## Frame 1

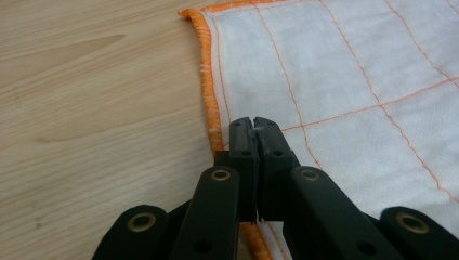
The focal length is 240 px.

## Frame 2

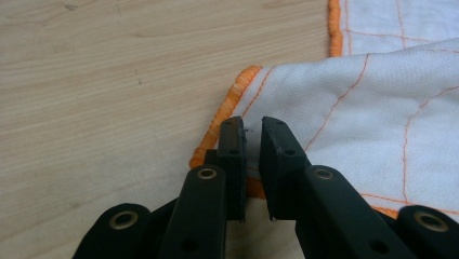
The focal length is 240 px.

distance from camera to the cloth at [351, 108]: 11 cm
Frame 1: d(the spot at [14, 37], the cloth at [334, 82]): 19 cm
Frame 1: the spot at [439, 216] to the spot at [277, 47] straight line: 11 cm
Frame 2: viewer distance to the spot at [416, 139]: 10 cm
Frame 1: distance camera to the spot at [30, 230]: 10 cm
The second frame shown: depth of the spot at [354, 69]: 11 cm
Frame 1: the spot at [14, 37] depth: 14 cm
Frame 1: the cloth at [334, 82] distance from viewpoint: 13 cm
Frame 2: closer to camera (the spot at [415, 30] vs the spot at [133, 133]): the spot at [133, 133]
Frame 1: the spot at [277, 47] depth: 14 cm
